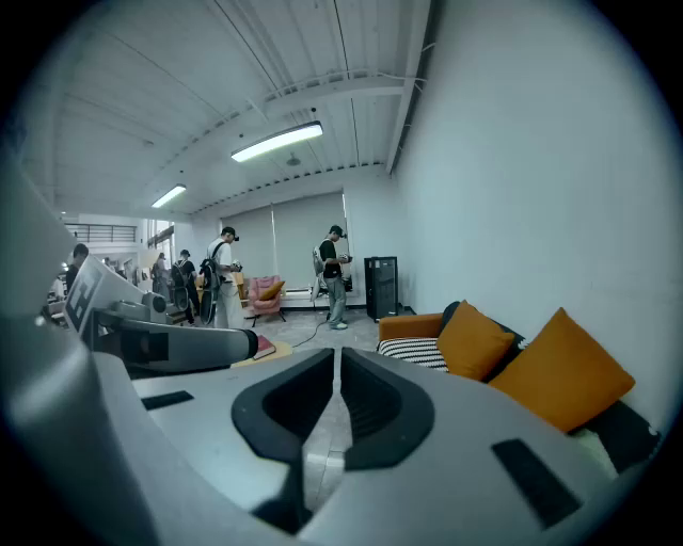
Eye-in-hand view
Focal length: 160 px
Does the gap between the lens and the seat located at column 416, row 353 exceed 1.6 m?
nope
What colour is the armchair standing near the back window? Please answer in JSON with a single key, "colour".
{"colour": "pink"}
Would the spot at column 410, row 219 be farther from the viewpoint than the spot at column 299, row 251?
nope
Nearer to camera: the spot at column 210, row 150, or the spot at column 250, row 196? Use a full sentence.
In this photo, of the spot at column 210, row 150 and the spot at column 250, row 196, the one closer to the camera is the spot at column 210, row 150.
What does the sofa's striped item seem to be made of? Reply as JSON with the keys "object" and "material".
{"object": "striped item on the sofa", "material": "fabric"}
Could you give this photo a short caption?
Gripper's view of people in a bright room
